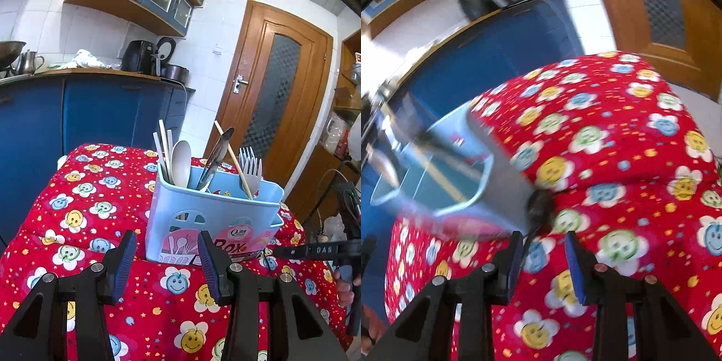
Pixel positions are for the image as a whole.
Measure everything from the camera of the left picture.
what is distance of the light blue utensil box located at [214, 219] to the camera
17.2 cm.
How far from the light blue utensil box located at [214, 219] is the metal utensil located at [214, 158]?
7.4 cm.
distance camera the black appliance located at [142, 57]
92.1 cm.
Give the depth of the red smiley-flower cloth located at [89, 199] relative to the camera.
24.7 cm.
Please tell me the depth of the metal utensil located at [214, 158] as seen from the camera.
20.4 cm.
How far back from the lens is the wooden door located at [275, 91]?
115.6 cm.
